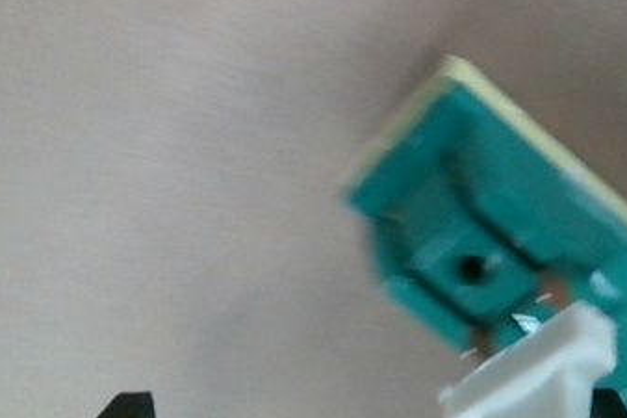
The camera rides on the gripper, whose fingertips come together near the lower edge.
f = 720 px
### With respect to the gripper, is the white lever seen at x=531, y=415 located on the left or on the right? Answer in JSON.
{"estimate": "right"}

